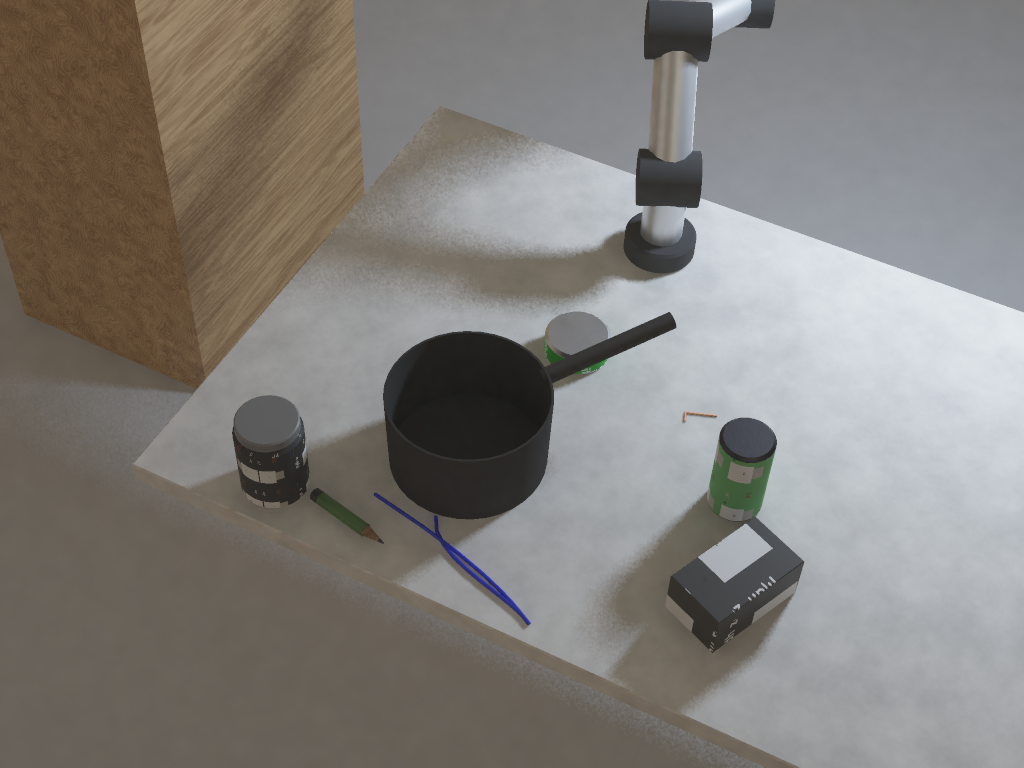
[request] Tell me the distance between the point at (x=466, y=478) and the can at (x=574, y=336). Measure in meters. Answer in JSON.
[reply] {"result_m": 0.30}
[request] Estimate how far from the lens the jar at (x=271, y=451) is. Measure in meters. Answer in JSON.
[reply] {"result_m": 1.77}
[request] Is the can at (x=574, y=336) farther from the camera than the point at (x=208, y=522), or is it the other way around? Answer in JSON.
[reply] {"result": "point at (x=208, y=522)"}
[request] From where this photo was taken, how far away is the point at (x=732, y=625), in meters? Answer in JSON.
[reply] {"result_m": 1.72}
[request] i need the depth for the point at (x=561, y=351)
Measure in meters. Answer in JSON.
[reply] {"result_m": 1.98}
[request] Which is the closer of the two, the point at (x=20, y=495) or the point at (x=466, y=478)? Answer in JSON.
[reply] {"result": "point at (x=466, y=478)"}
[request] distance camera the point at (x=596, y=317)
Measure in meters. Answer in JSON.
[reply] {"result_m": 2.02}
